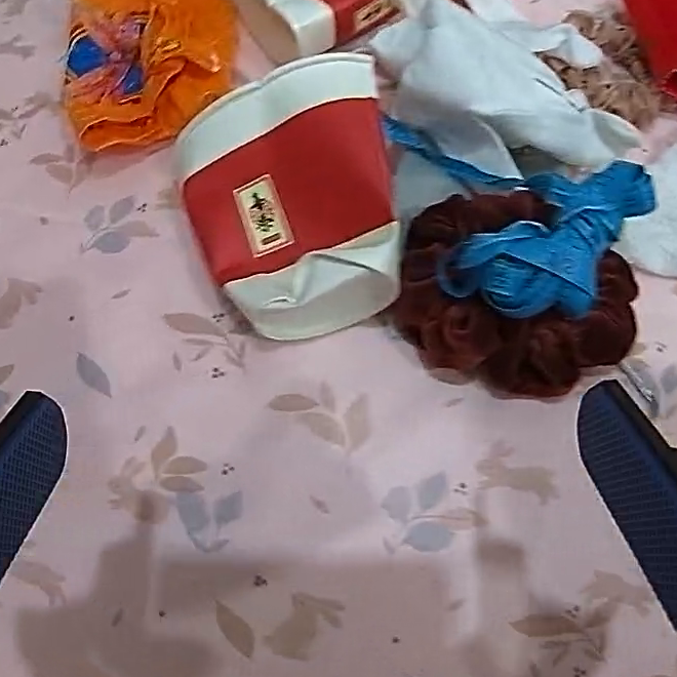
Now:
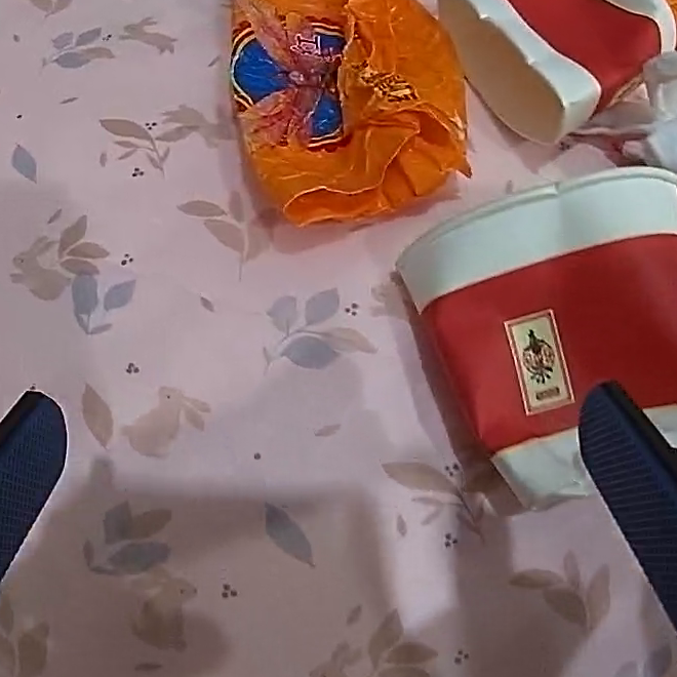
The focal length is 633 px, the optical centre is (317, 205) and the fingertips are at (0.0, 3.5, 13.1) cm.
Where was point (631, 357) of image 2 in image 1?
[332, 199]
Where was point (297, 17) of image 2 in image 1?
[123, 14]
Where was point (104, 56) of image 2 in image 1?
out of view
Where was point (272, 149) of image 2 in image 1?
[88, 107]
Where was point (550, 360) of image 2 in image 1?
[270, 213]
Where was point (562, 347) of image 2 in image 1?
[280, 201]
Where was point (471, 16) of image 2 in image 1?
out of view
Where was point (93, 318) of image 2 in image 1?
out of view
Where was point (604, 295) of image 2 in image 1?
[306, 155]
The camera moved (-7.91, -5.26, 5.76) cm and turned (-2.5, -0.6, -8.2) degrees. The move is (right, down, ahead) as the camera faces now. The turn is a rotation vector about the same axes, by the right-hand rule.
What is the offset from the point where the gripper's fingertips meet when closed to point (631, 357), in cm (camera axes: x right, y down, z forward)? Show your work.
Same point in image 1: (332, 199)
Lens distortion: too large to triangulate
Depth by eye ≈ 15.5 cm
Right of the camera ≈ 8.6 cm
Down from the camera ≈ 4.2 cm
Offset = (right, down, depth) - fingertips = (8.6, 4.2, 15.5) - (0.0, 3.5, 13.1) = (8.6, 0.7, 2.4) cm
Between the fingers? no
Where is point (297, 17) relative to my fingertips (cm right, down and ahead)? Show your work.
Same point in image 1: (123, 14)
Lens distortion: too large to triangulate
Depth by eye ≈ 26.7 cm
Right of the camera ≈ -0.8 cm
Down from the camera ≈ -8.2 cm
Offset = (right, down, depth) - fingertips = (-0.8, -8.2, 26.7) - (0.0, 3.5, 13.1) = (-0.8, -11.7, 13.6) cm
Between the fingers? no
